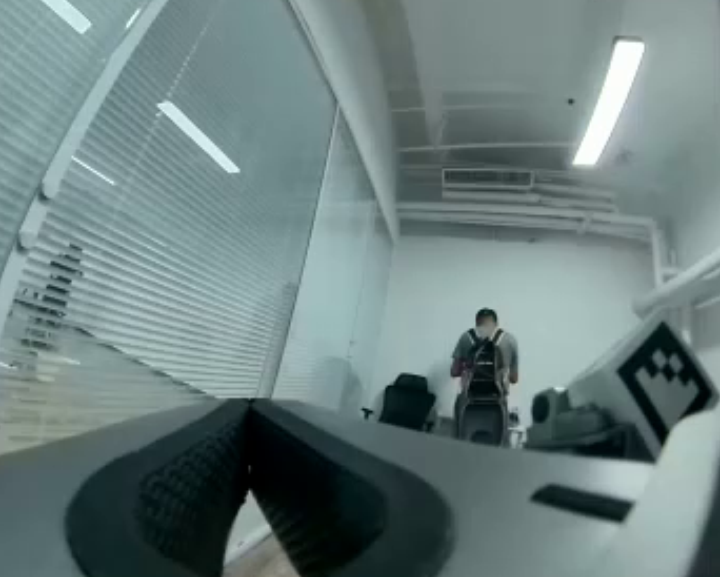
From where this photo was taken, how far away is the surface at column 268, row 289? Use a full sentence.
The picture puts the surface at column 268, row 289 at a depth of 1.21 m.

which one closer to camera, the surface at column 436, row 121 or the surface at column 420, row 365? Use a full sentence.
Of the surface at column 436, row 121 and the surface at column 420, row 365, nearest the camera position is the surface at column 436, row 121.

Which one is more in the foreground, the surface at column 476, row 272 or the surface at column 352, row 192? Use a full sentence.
In this photo, of the surface at column 476, row 272 and the surface at column 352, row 192, the one closer to the camera is the surface at column 352, row 192.

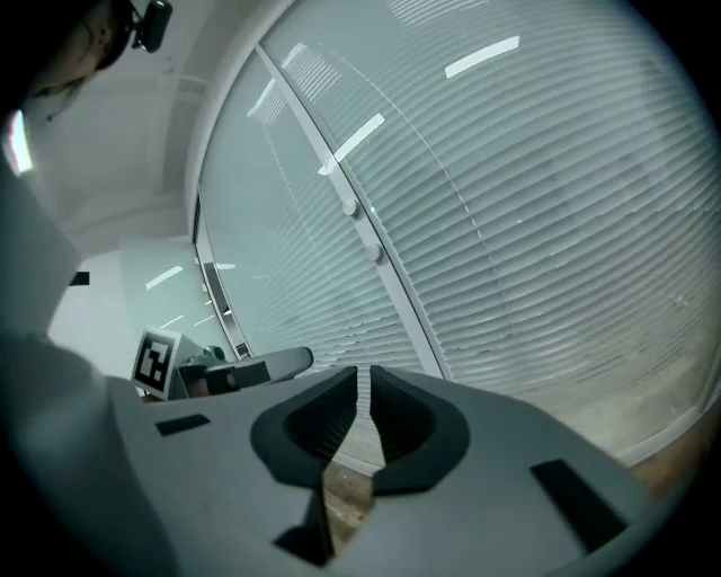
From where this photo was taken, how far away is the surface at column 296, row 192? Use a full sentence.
The picture puts the surface at column 296, row 192 at a depth of 0.43 m.

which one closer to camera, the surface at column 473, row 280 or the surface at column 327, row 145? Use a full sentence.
Of the surface at column 473, row 280 and the surface at column 327, row 145, nearest the camera position is the surface at column 473, row 280.

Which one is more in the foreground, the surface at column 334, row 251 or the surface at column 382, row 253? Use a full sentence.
In this photo, of the surface at column 334, row 251 and the surface at column 382, row 253, the one closer to the camera is the surface at column 382, row 253.

